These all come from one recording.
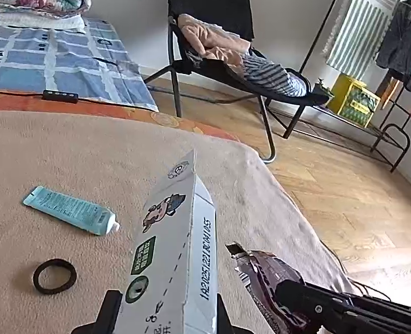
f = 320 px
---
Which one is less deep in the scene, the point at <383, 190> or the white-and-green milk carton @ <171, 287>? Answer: The white-and-green milk carton @ <171, 287> is closer to the camera.
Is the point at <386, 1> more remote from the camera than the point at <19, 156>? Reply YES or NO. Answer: YES
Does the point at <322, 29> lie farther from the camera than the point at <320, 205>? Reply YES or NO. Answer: YES
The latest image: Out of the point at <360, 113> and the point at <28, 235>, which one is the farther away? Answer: The point at <360, 113> is the more distant one.
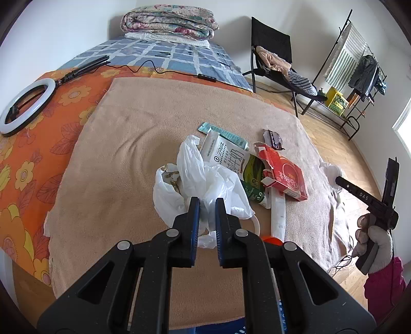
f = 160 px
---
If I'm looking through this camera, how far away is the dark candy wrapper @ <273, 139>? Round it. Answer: Approximately 0.4 m.
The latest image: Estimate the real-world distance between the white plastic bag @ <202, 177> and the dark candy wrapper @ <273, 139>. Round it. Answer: Roughly 0.3 m.
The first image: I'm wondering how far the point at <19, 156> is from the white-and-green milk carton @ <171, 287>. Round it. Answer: Roughly 0.3 m.
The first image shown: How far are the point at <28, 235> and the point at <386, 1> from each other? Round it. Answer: About 2.3 m, straight-line.
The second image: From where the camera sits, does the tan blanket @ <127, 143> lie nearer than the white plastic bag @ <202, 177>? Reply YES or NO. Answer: NO
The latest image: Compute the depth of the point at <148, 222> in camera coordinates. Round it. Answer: About 0.2 m from the camera.
